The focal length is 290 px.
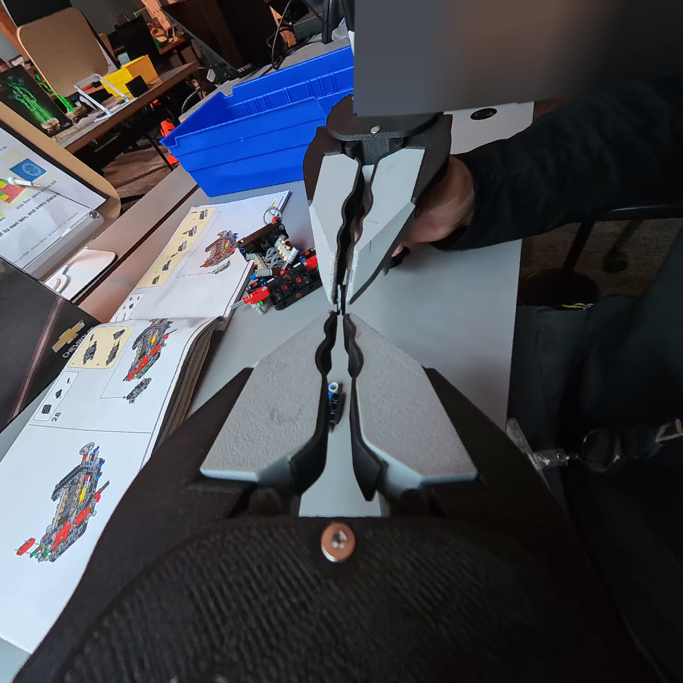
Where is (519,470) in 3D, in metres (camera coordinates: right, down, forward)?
(0.040, 0.029, 0.065)

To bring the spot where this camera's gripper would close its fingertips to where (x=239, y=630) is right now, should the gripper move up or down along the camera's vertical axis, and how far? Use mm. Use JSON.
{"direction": "down", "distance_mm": 56}

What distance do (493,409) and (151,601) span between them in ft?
0.64

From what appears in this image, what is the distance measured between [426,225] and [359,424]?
0.22 meters

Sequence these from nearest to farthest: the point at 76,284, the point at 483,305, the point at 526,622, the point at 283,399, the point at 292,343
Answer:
the point at 526,622 → the point at 283,399 → the point at 292,343 → the point at 483,305 → the point at 76,284

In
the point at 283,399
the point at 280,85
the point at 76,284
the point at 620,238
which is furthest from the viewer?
the point at 620,238

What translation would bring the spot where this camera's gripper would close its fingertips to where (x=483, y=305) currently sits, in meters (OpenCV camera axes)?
(0.119, -0.015, 0.086)

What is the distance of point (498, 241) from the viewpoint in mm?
267

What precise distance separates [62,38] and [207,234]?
1810 mm

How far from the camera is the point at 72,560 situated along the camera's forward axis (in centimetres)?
20.7

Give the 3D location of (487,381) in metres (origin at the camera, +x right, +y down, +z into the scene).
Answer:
(0.103, 0.028, 0.202)

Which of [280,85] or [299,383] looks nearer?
[299,383]

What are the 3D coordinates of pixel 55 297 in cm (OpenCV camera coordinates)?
(-33.2, -5.1, 33.3)

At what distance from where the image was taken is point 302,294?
0.991 feet

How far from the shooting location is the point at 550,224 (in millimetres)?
259

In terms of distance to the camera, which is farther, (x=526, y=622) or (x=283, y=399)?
(x=283, y=399)

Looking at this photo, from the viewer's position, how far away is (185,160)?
47.7 centimetres

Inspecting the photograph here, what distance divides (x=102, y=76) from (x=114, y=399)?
211.9 cm

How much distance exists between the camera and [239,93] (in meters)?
0.55

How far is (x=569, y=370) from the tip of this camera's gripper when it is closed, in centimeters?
26.2

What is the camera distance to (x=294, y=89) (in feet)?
1.71

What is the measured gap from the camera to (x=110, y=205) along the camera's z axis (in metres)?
0.46

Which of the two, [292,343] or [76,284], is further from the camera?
[76,284]

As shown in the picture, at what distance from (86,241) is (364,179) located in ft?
1.55

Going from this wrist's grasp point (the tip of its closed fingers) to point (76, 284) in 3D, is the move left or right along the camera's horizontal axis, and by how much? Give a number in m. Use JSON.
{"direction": "left", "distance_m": 0.440}

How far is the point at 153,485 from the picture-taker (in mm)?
62

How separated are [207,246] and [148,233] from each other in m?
0.20
